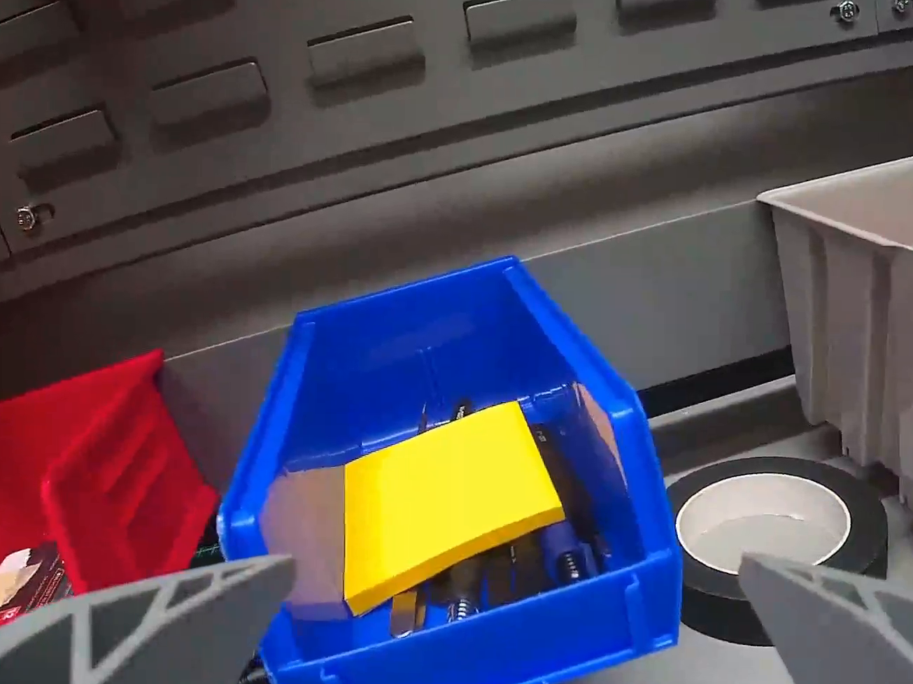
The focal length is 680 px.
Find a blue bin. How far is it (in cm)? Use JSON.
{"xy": [369, 366], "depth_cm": 31.1}
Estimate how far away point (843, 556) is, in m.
0.280
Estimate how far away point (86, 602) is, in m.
0.076
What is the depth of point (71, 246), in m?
0.308
